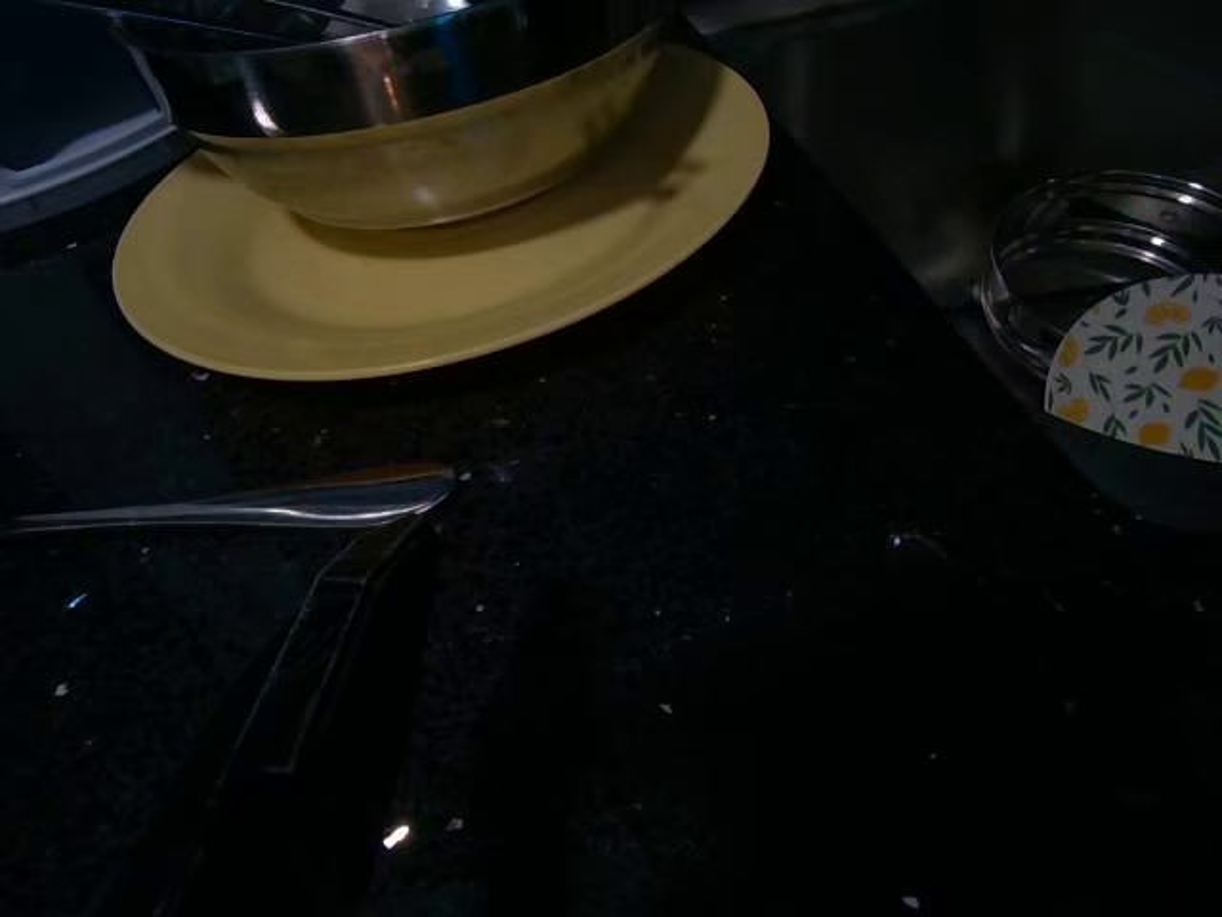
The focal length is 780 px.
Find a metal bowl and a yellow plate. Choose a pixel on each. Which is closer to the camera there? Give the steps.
Metal bowl: at (440, 119), depth ≈ 20.0 cm
Yellow plate: at (243, 287), depth ≈ 24.1 cm
Depths: 20.0 < 24.1
Answer: metal bowl
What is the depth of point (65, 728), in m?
0.144
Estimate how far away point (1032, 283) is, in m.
0.482
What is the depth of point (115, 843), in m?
0.128
